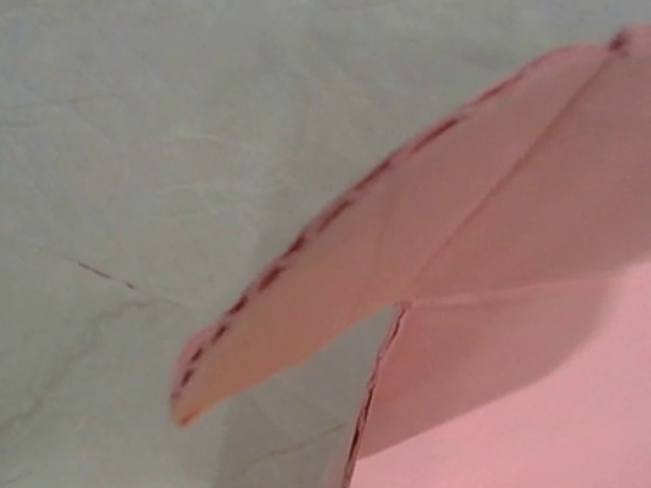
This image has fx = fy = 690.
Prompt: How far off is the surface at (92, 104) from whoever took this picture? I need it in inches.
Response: approximately 8.9in

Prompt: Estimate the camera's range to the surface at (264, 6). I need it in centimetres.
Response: approximately 26.8cm

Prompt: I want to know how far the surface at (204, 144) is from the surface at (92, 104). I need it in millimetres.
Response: approximately 38mm

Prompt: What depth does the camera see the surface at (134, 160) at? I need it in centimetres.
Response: approximately 22.3cm

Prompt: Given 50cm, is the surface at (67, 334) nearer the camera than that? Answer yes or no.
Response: yes

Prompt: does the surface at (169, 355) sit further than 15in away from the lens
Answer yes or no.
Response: no

